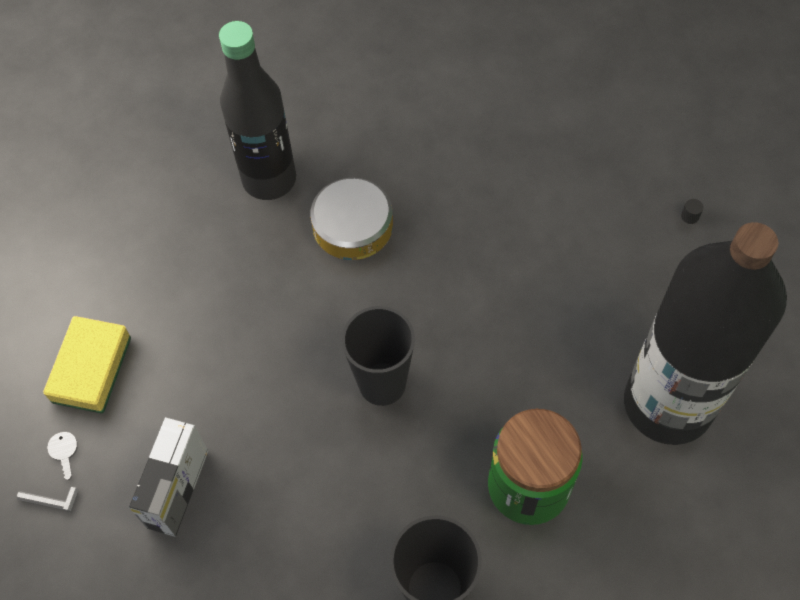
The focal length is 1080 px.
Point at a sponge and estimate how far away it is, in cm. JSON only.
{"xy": [87, 364], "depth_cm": 105.0}
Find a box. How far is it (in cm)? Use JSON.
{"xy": [169, 477], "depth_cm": 95.0}
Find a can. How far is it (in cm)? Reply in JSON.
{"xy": [352, 218], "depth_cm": 111.0}
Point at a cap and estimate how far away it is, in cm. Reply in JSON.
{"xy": [692, 211], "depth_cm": 112.3}
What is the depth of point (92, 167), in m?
1.19
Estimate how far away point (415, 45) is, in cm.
125.6
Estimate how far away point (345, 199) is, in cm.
112.0
